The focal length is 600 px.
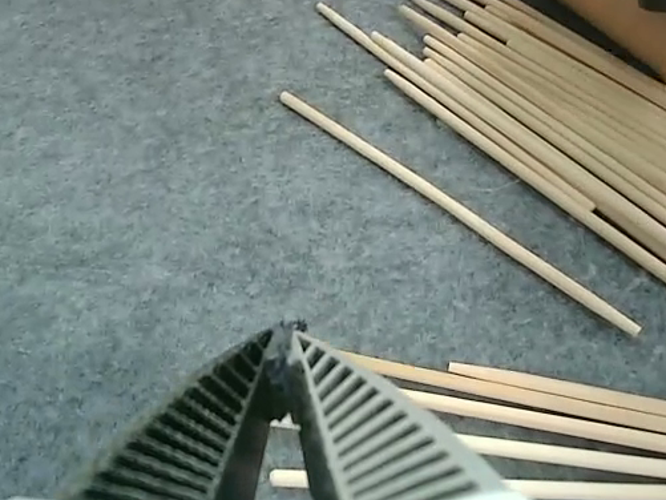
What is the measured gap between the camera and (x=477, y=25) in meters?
0.335

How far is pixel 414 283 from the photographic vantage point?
0.247 m

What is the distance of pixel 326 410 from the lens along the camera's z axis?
10.4 cm

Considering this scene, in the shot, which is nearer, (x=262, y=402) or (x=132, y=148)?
(x=262, y=402)

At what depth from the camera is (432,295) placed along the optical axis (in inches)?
9.60

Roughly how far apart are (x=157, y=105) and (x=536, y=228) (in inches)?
7.83

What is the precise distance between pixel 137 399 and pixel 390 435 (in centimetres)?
15.5

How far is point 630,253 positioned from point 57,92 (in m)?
0.294

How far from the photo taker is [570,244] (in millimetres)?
255

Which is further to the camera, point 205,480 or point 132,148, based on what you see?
point 132,148

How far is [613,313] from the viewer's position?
23.1 cm

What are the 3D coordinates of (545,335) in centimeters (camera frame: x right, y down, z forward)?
(8.1, 3.3, 23.2)

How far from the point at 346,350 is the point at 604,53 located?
208mm

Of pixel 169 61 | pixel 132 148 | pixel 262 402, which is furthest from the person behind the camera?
pixel 169 61

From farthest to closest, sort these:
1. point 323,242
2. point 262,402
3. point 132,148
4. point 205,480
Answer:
point 132,148, point 323,242, point 262,402, point 205,480

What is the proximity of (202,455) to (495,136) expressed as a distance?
0.760ft

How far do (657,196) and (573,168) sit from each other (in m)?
0.035

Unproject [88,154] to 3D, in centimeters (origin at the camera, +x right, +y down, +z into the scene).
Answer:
(-12.2, -4.8, 29.6)

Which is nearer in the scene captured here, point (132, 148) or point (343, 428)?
point (343, 428)

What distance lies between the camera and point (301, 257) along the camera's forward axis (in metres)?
0.256

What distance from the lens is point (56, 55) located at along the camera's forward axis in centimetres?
34.2

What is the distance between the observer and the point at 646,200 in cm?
26.0

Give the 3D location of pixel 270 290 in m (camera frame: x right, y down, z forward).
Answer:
(-0.026, 0.017, 0.248)
